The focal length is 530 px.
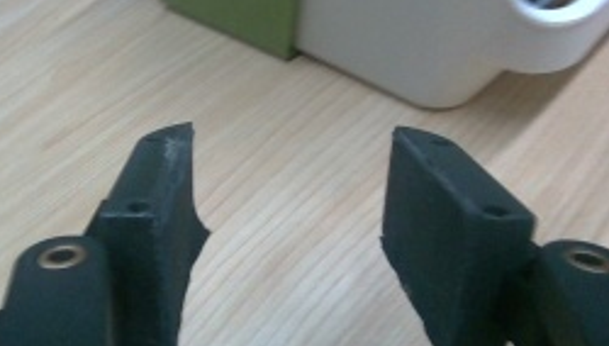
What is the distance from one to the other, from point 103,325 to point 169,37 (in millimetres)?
268

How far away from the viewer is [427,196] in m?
0.091

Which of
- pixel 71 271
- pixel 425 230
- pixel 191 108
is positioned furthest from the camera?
pixel 191 108

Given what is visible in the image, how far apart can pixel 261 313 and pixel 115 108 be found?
0.487ft

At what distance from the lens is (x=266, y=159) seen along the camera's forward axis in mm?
220

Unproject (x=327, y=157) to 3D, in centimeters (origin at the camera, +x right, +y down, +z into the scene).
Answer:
(0.8, -0.6, 21.3)

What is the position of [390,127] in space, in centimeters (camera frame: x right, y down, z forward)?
(3.4, -1.8, 21.6)

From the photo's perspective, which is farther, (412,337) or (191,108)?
(191,108)

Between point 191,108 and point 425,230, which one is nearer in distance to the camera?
point 425,230

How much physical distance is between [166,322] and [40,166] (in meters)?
0.205

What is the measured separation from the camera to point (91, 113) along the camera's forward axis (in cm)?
26.8

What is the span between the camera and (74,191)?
0.231m

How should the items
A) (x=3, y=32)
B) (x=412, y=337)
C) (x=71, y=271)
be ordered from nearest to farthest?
1. (x=71, y=271)
2. (x=412, y=337)
3. (x=3, y=32)

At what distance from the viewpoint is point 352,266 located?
0.179 m

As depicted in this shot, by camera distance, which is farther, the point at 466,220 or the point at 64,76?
the point at 64,76

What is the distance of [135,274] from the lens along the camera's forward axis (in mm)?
75

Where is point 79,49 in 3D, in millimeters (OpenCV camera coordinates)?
(-142, -78, 317)

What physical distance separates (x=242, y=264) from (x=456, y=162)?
0.112 meters

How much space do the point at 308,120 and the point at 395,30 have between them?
0.056 meters

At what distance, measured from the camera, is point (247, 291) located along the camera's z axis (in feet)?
0.593

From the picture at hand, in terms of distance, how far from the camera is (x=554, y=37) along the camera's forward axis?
0.154 meters

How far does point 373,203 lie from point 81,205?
12.7cm

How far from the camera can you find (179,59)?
0.927 feet
